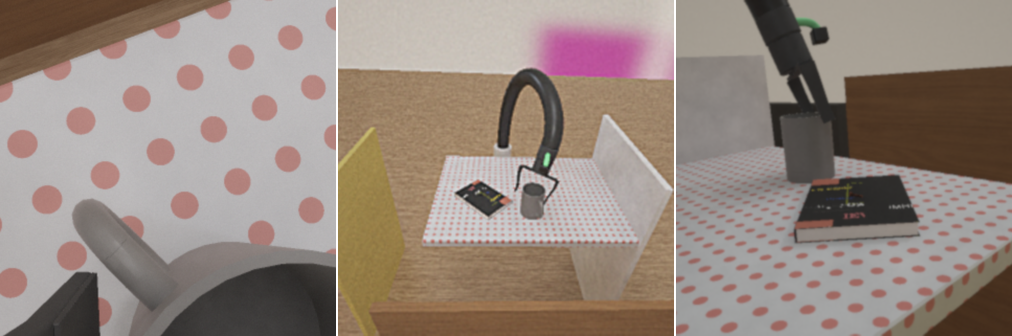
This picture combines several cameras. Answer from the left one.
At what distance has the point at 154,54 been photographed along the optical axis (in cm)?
23.4

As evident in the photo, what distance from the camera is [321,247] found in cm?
22.5

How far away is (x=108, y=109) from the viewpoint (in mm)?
230

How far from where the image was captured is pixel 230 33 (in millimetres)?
236

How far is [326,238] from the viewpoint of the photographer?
22.6cm

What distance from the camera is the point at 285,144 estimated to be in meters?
0.230
